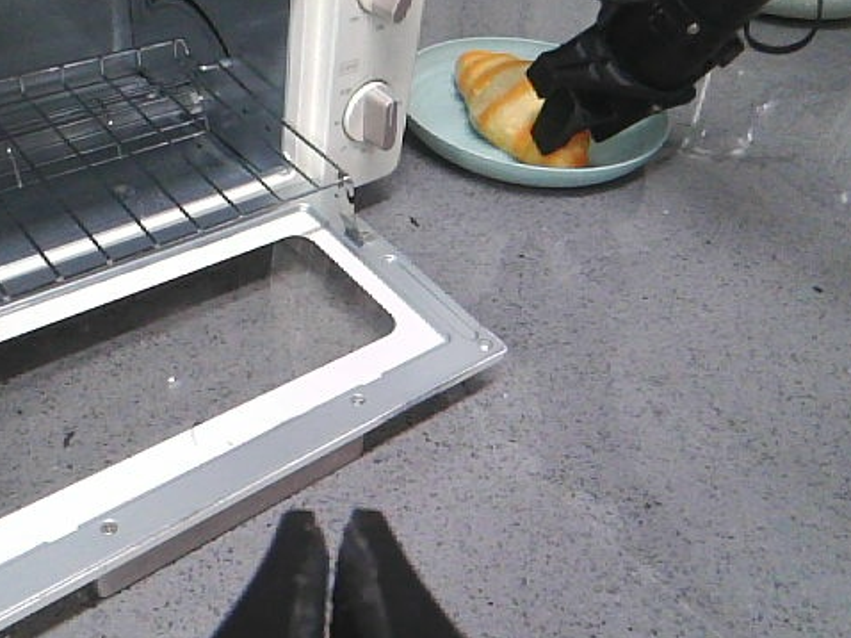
The axial distance from the jaws to the oven is 320 millimeters.
In this image, the oven sits on the gripper's left.
